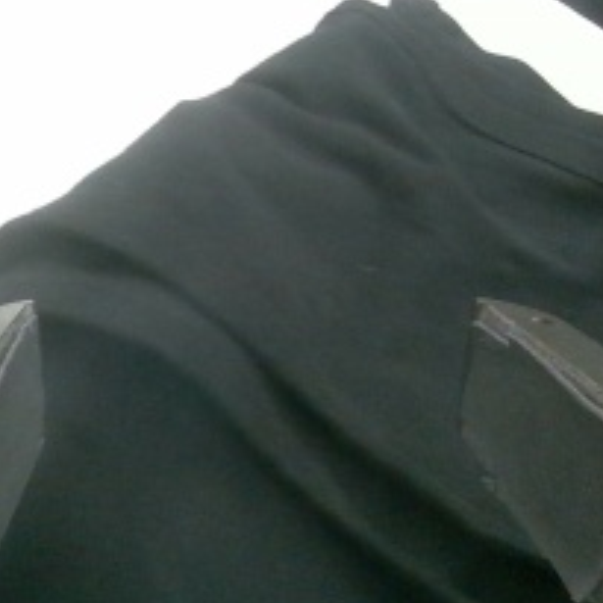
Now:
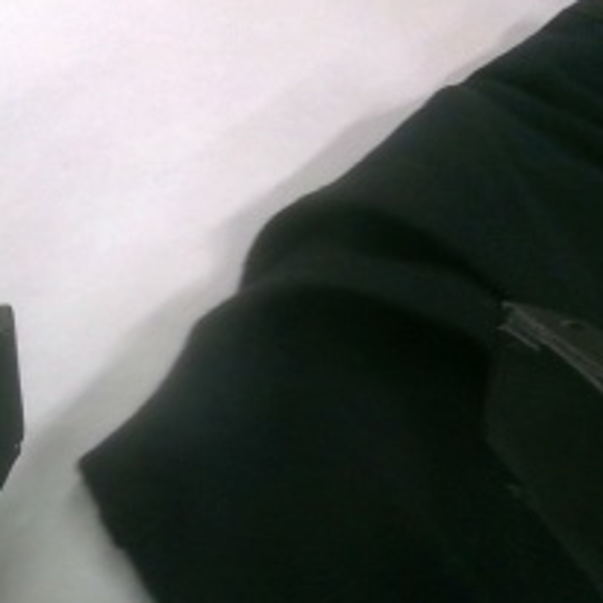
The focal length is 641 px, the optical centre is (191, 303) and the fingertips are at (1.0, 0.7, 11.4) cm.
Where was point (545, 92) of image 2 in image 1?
[294, 92]
